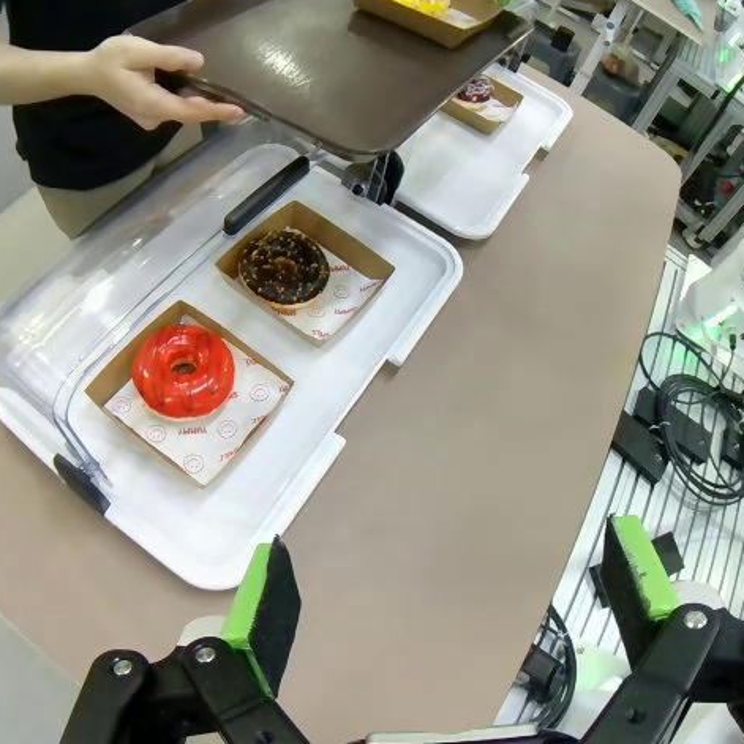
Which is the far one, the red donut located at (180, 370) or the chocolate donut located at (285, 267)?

chocolate donut

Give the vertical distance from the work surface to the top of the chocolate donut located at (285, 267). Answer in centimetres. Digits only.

3.2

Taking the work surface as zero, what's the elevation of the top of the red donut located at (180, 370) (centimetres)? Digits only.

4.3

